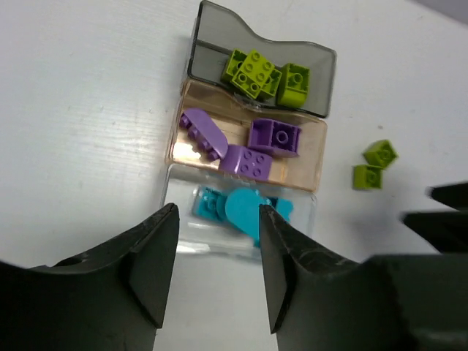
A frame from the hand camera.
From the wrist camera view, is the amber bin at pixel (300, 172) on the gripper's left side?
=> no
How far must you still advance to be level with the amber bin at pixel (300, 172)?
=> About 0.139 metres along the axis.
